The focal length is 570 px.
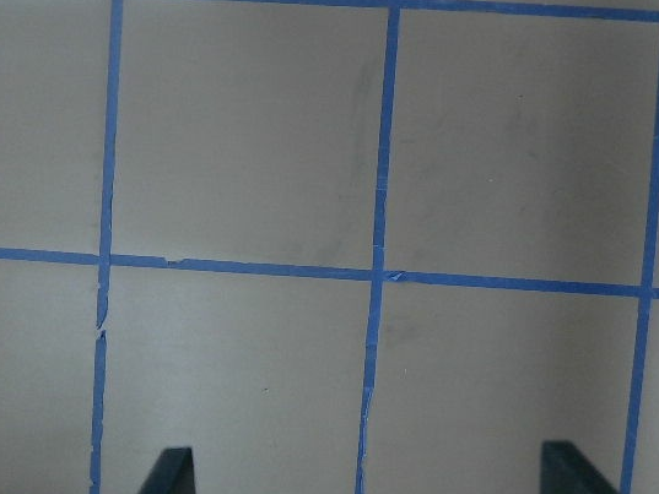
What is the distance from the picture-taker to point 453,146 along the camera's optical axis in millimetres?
494

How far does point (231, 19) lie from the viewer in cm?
49.1

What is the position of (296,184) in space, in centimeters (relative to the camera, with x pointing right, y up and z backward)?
(-2.9, 5.5, -49.7)

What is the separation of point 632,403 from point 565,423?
0.061 meters

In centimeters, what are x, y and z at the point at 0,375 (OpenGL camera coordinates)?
(-29.7, -11.6, -50.8)

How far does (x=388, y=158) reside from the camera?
495mm

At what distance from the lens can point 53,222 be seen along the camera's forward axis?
501 millimetres

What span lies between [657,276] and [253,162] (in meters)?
0.364

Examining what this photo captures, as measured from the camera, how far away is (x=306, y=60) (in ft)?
1.613

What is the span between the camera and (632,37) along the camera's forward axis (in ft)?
1.599

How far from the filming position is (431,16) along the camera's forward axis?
0.489m

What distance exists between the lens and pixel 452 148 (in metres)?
0.494

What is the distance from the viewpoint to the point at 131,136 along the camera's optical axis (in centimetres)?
49.6

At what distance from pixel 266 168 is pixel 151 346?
0.189 m

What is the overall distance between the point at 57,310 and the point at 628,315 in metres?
0.504

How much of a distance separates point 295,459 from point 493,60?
15.34 inches

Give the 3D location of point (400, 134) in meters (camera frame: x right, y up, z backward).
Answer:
(0.061, 0.097, -0.494)

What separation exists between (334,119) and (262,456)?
306mm
